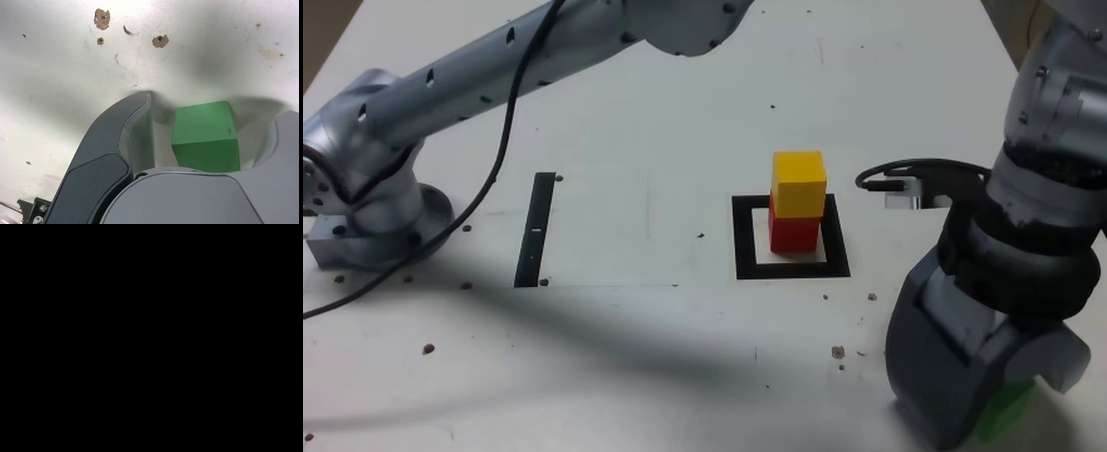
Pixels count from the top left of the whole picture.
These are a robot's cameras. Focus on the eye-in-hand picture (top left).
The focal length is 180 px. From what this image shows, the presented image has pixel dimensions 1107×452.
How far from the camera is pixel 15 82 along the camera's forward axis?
16.4cm

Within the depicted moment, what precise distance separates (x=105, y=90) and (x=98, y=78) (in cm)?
1.1

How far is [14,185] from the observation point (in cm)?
31.4

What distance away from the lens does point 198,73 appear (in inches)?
4.99

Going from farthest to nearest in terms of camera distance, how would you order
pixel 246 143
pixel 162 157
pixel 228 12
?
pixel 162 157, pixel 246 143, pixel 228 12

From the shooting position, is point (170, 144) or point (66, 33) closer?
point (66, 33)

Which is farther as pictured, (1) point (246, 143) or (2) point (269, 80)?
(1) point (246, 143)

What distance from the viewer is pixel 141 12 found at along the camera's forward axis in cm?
10.9

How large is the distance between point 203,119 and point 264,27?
64 mm

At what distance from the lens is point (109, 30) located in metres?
0.120

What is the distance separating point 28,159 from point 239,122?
0.264 m

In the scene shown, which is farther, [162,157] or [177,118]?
[162,157]

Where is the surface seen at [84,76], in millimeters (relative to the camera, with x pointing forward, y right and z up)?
(146, -51, 29)

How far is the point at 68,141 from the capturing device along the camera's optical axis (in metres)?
0.205

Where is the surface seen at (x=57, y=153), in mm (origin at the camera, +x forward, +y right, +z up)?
(225, -112, -52)

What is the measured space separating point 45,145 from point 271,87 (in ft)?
0.778

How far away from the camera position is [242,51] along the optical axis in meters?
0.112

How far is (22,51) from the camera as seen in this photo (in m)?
0.142

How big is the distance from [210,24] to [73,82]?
0.368 ft

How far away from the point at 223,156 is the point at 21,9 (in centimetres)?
16.4

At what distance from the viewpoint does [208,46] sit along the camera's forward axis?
114 mm

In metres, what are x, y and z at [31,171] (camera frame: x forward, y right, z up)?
(0.268, -0.172, -0.087)

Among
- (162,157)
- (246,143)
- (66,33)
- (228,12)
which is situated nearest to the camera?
(228,12)
